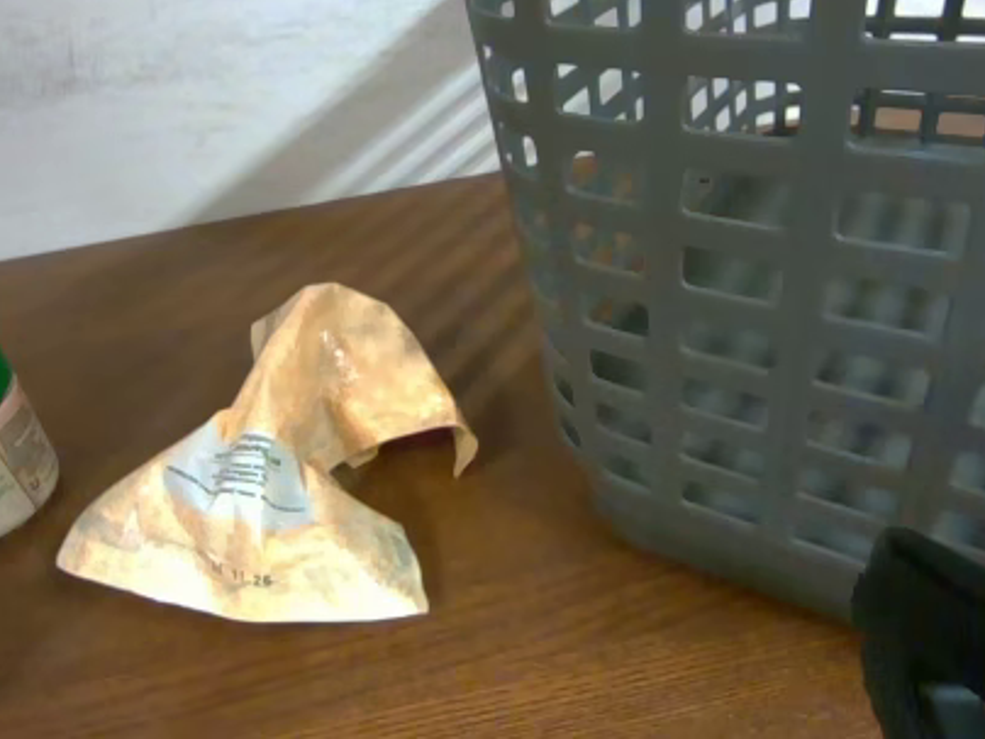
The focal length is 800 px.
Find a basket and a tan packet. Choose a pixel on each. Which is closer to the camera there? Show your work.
Basket: at (859, 71), depth ≈ 15.3 cm
Tan packet: at (225, 532), depth ≈ 27.8 cm
Compare the depths: 15.3 < 27.8
Answer: basket
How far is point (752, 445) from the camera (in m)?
0.24
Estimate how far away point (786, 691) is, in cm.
25.3
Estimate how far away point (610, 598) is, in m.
0.29
